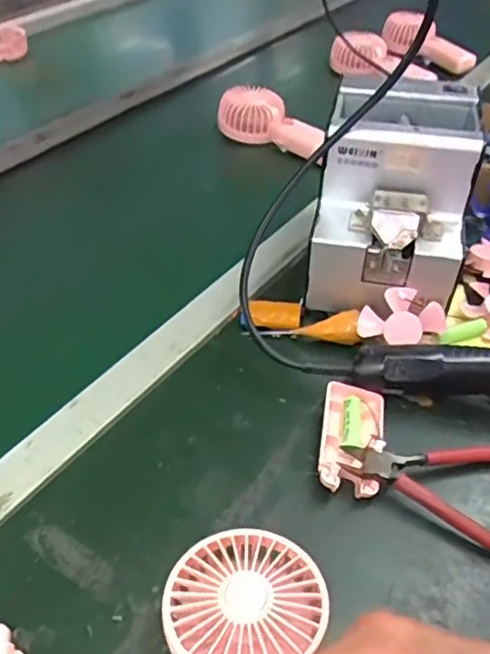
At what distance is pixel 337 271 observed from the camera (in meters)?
0.520

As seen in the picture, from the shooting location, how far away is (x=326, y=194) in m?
0.531

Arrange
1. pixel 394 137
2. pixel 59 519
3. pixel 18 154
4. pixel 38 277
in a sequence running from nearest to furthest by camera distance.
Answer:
pixel 59 519 → pixel 394 137 → pixel 18 154 → pixel 38 277

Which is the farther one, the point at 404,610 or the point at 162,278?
the point at 162,278

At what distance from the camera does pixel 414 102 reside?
21.45 inches

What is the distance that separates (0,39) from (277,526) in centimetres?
97.6

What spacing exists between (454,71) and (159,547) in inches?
34.83

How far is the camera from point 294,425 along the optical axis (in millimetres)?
466

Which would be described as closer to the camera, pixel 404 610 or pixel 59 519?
pixel 404 610

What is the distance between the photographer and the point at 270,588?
31.5 cm

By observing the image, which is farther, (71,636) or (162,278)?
(162,278)

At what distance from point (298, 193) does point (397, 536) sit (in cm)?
29.6

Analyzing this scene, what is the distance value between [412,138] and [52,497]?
0.383 meters

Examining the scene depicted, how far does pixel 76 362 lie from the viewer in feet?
3.305

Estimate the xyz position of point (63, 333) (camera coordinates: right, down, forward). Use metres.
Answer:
(-0.298, 0.013, 0.995)

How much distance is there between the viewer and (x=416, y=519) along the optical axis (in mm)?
401

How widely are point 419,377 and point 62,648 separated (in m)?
0.308

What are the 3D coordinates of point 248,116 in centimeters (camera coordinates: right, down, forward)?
(0.4, -26.5, 79.2)

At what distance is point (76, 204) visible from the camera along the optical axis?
37.93 inches

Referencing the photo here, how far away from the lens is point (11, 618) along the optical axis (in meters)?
0.340

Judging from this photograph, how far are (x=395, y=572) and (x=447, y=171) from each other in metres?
0.316

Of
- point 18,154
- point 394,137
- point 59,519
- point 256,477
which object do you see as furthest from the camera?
point 18,154

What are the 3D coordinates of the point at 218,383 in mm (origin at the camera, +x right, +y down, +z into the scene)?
(-22, 47, 489)
